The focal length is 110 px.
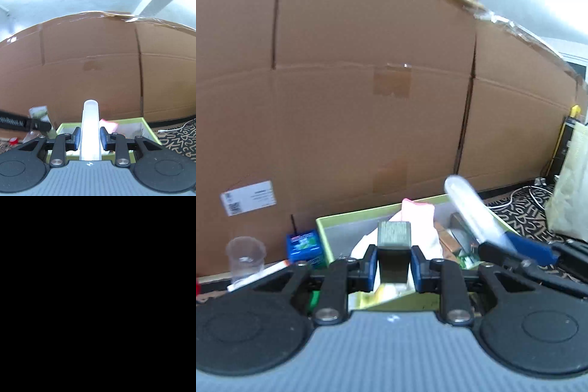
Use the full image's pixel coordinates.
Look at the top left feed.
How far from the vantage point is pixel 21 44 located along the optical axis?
32.3 cm

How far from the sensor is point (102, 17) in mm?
323

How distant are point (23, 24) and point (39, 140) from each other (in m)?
1.390

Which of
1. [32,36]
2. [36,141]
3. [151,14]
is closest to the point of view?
[36,141]

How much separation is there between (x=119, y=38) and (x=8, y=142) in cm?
65.9

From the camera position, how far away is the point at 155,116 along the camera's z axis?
420 mm

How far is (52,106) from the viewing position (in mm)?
388

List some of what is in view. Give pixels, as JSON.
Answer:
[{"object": "clear plastic case", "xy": [90, 131]}]

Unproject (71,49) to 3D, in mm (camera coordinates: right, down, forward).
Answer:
(-85, -164, 345)

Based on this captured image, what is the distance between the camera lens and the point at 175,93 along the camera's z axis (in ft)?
1.316

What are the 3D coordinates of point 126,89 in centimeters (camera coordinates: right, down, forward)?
(10.3, -3.0, 39.2)

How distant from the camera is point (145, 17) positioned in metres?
0.325

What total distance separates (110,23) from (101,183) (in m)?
0.420

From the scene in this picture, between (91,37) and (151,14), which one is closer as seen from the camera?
(91,37)

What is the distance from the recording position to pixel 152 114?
41.8 cm

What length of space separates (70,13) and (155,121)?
0.537 meters

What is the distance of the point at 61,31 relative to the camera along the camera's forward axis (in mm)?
327

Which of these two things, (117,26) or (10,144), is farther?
(10,144)
